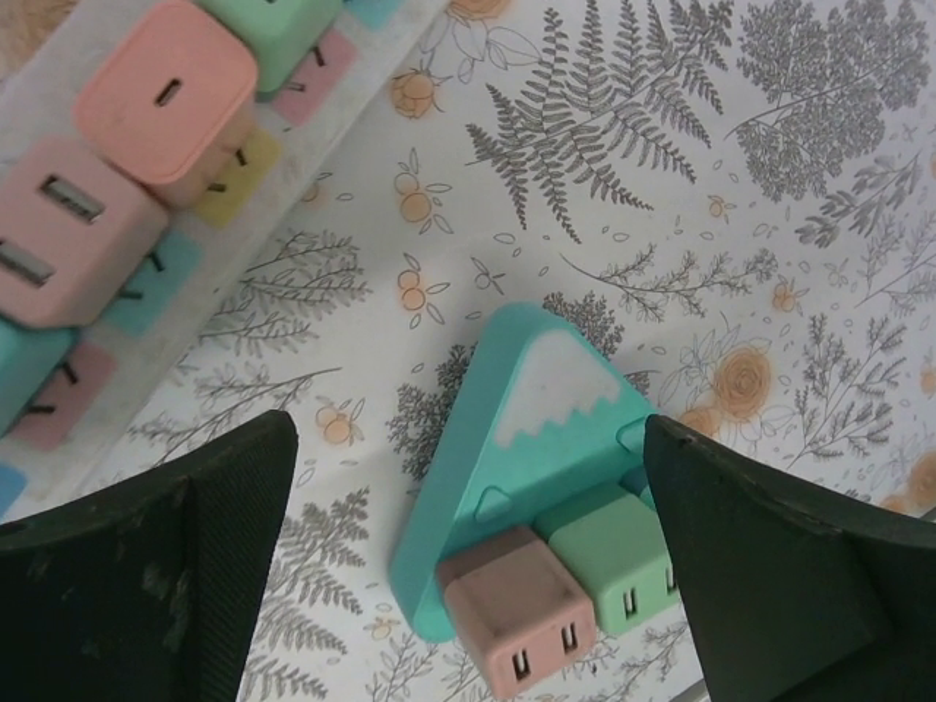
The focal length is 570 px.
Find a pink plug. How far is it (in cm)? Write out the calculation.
Pixel: (515, 622)
Opposite edges: (480, 544), (556, 672)
Span in the image = sqrt((556 - 480)^2 + (672 - 544)^2) = 149 px
Actual span: about 4.8 cm
Distance = focal length * actual span / span in the image = 570 * 4.8 / 149 = 18.4 cm
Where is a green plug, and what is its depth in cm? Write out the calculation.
Pixel: (616, 562)
Opposite edges: (579, 497), (655, 613)
Span in the image = sqrt((655 - 579)^2 + (613 - 497)^2) = 139 px
Actual span: about 4.8 cm
Distance = focal length * actual span / span in the image = 570 * 4.8 / 139 = 19.7 cm
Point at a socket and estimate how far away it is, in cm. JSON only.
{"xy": [543, 424], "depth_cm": 21.2}
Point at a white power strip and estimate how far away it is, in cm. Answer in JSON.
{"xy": [218, 249], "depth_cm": 18.1}
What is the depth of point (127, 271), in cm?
15.6
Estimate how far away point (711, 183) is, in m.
0.28
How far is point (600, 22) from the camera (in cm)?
25.4
